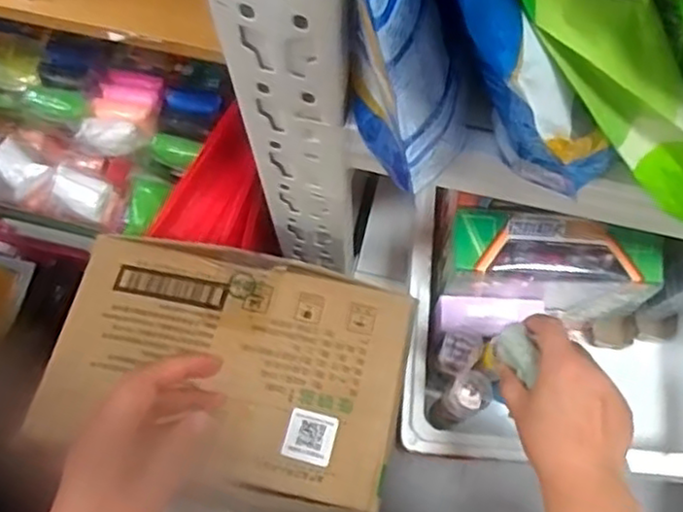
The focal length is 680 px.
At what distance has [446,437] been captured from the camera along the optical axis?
0.643 metres

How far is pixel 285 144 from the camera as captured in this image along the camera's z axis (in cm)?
50.6

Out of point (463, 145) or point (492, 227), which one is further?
point (492, 227)

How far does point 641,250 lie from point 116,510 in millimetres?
452

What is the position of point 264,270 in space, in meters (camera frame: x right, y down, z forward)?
(-0.067, 0.013, 0.602)

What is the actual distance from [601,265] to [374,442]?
0.257 meters

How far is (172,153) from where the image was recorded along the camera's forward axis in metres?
0.687

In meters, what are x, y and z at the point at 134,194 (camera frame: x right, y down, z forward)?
(-0.216, -0.064, 0.718)

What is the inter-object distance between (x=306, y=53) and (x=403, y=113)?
9.0 cm

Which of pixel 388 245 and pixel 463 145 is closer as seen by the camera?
pixel 463 145

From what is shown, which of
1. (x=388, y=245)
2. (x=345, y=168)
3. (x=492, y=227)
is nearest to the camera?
(x=345, y=168)

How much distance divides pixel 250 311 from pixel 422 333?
18.4cm

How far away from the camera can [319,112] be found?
44.9 cm

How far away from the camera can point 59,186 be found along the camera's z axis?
0.701m

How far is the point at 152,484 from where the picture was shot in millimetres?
376

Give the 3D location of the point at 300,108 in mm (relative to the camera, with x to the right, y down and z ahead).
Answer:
(-27, -98, 452)

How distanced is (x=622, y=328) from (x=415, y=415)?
26.6 centimetres

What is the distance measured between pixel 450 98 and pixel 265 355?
0.283 meters

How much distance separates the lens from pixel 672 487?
2.759 feet

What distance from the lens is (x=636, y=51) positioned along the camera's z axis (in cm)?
32.2

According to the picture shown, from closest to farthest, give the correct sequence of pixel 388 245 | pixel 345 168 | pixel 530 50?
pixel 530 50 < pixel 345 168 < pixel 388 245

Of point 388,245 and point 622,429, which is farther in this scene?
point 388,245

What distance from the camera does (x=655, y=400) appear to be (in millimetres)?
741
